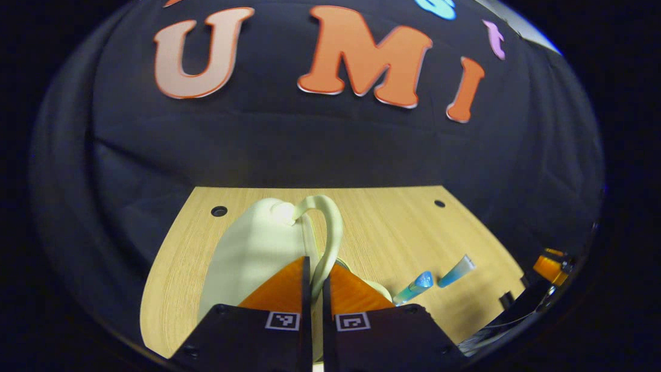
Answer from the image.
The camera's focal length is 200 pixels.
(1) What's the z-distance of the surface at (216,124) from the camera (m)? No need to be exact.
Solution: It's about 0.45 meters away.
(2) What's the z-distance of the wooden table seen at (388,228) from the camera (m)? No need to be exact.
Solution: It's about 0.60 meters away.
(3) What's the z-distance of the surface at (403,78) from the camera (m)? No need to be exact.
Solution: It's about 0.46 meters away.
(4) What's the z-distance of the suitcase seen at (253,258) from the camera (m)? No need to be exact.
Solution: It's about 0.13 meters away.
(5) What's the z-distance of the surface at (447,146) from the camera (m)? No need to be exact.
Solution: It's about 0.69 meters away.
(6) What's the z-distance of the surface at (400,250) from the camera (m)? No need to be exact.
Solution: It's about 0.53 meters away.
